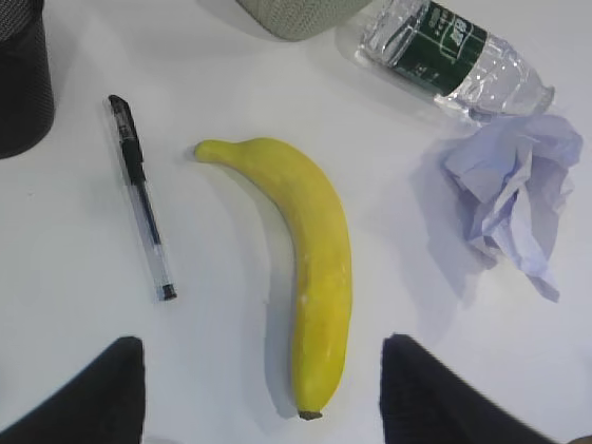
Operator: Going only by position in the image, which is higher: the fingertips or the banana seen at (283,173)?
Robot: The banana seen at (283,173).
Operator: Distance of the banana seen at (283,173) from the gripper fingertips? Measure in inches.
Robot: 9.5 in.
